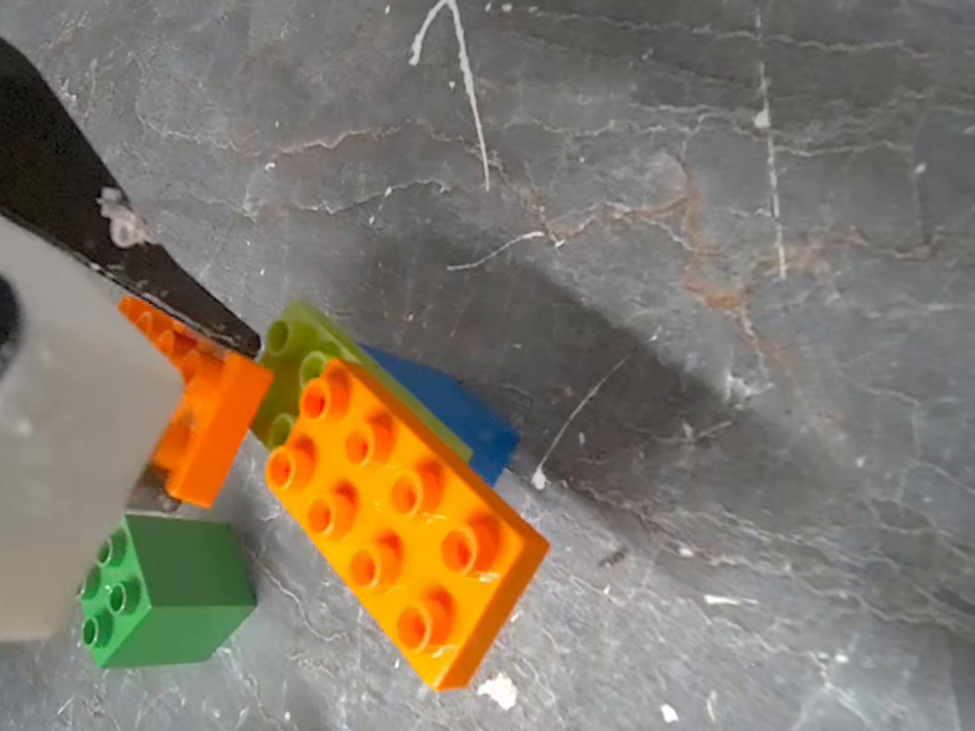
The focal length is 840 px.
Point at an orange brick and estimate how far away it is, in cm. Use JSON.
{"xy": [432, 550], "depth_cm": 15.7}
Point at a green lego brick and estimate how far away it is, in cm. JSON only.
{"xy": [166, 592], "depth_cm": 24.8}
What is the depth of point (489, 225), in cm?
23.6
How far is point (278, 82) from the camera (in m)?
0.304
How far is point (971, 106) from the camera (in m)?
0.167
